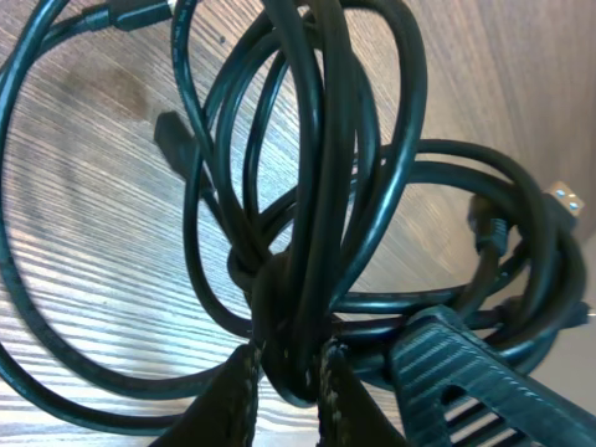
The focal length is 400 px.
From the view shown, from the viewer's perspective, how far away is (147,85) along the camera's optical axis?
0.192 meters

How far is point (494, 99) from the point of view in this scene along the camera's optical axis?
360 mm

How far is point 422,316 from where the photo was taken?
0.316 feet

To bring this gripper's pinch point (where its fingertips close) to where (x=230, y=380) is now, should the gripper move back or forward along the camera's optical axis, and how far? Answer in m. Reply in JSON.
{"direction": "back", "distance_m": 0.021}

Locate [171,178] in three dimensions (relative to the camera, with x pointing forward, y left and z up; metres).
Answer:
(0.224, 0.071, 0.025)

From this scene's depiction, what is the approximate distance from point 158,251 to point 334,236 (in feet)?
0.594

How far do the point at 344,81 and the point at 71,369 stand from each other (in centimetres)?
24.9

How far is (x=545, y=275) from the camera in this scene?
107 mm

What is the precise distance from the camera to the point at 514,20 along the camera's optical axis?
32.1 cm

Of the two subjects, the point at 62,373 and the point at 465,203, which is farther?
the point at 465,203

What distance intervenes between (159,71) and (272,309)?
0.473ft

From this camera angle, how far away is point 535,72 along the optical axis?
37.5cm

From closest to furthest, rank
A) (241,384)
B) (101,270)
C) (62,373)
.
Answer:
(241,384) → (101,270) → (62,373)

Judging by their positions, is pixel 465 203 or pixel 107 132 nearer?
pixel 107 132

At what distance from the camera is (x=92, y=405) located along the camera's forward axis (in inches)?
10.91

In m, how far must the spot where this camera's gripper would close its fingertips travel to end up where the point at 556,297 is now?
0.072

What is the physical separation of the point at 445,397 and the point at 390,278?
33.2 centimetres

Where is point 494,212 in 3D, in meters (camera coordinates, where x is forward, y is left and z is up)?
(0.126, -0.061, 0.003)

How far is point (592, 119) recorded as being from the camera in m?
0.502

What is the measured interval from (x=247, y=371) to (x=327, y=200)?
3.9cm

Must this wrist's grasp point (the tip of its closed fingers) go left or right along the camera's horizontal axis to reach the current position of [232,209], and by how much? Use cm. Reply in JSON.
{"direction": "left", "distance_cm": 1.8}

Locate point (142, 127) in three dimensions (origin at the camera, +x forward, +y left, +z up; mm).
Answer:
(201, 78, 48)

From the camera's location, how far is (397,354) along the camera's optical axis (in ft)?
0.313

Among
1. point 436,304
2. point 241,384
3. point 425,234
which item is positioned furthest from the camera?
point 425,234

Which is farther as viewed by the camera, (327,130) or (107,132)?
(107,132)

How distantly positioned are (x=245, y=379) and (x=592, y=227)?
875 millimetres

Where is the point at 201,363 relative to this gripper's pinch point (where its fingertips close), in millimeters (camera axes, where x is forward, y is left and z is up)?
(225, 75, -78)
